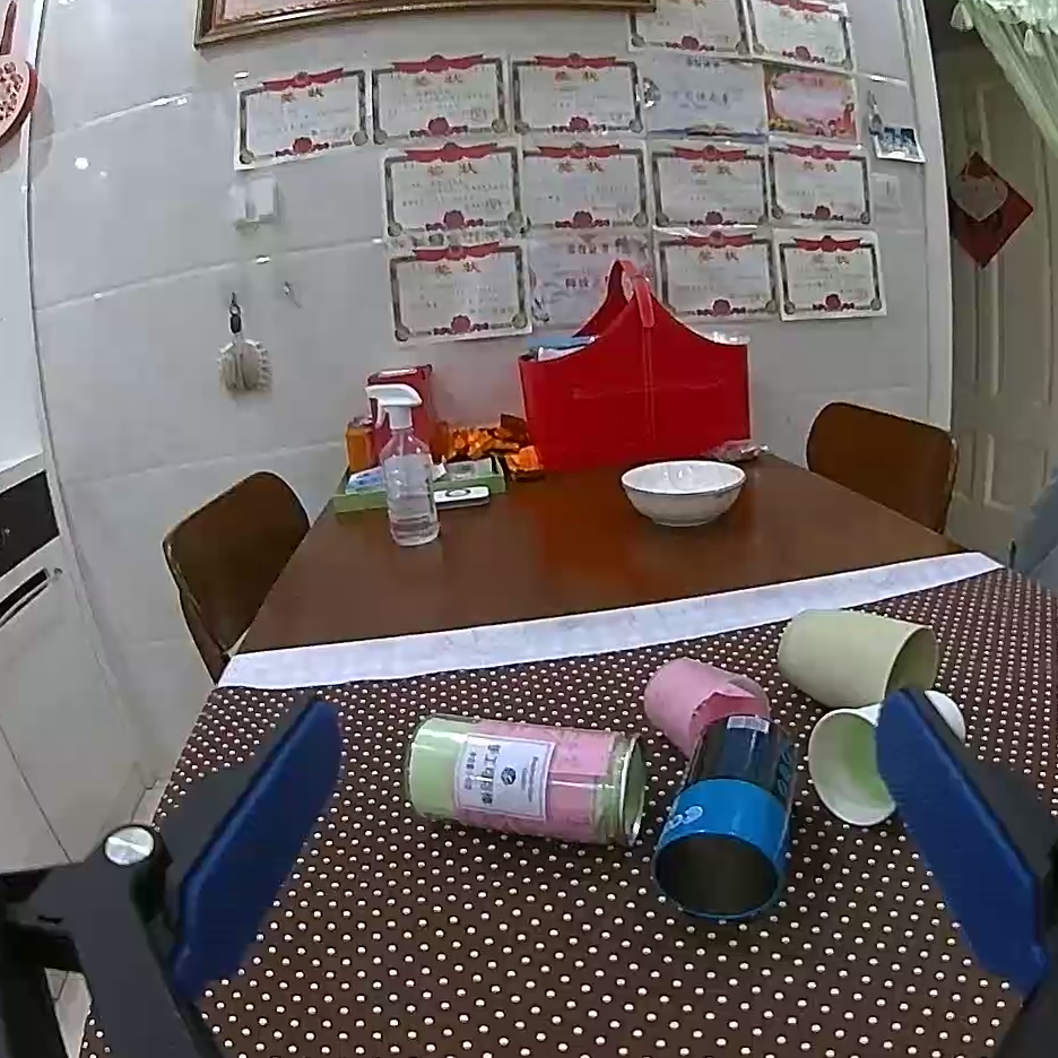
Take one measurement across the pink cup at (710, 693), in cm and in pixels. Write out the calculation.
Actual size ≈ 7.1 cm
Edges: (651, 725), (743, 676)
Apparent size = √((743 − 651)² + (725 − 676)²) = 104 px
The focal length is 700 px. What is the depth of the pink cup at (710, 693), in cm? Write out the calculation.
Depth = focal length × actual size ÷ apparent size = 700 × 7.1 ÷ 104 = 47.8 cm
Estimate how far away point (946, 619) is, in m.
0.613
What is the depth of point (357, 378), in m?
1.331
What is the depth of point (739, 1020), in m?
0.256
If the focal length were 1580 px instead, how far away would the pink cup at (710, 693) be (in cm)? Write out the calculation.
Depth = focal length × actual size ÷ apparent size = 1580 × 7.1 ÷ 104 = 107.9 cm
